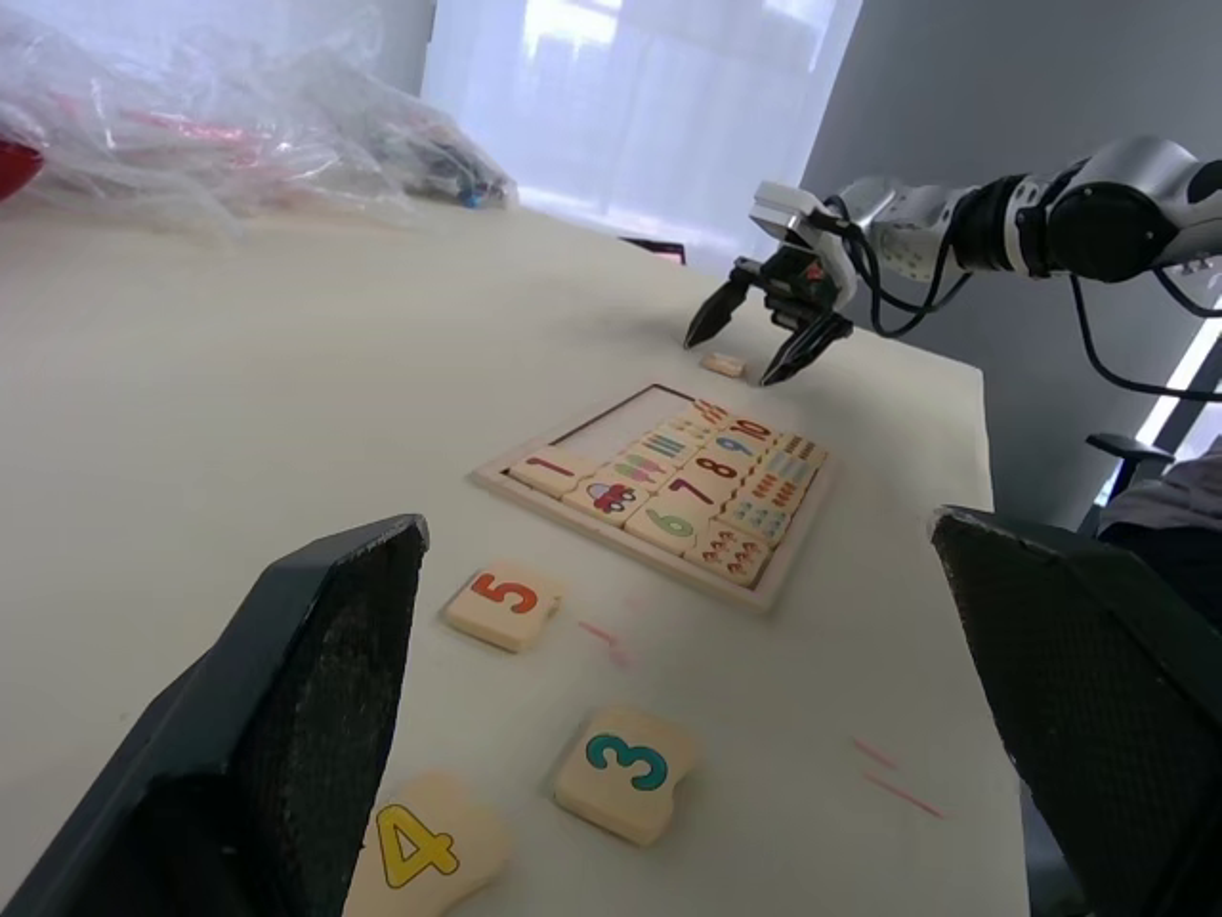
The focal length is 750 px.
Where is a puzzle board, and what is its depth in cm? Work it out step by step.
Pixel: (701, 491)
Opposite edges: (565, 426), (804, 537)
Size in pixels = √((804 - 565)² + (537 - 426)²) = 264 px
Real size ≈ 12.5 cm
Depth = focal length · real size / size in pixels = 750 · 12.5 / 264 = 35.5 cm
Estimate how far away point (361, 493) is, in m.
0.27
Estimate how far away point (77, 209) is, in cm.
45.3
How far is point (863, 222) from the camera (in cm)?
51.5
